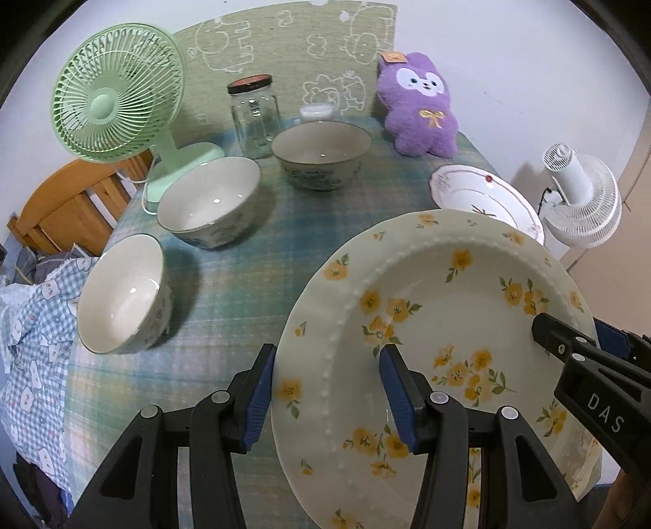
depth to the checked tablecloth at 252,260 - 26.2 centimeters
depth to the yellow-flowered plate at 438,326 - 13.1 centimeters
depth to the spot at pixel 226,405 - 7.1 centimeters
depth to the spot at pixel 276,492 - 14.5 centimeters
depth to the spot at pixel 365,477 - 8.5 centimeters
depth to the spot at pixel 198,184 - 26.0 centimeters
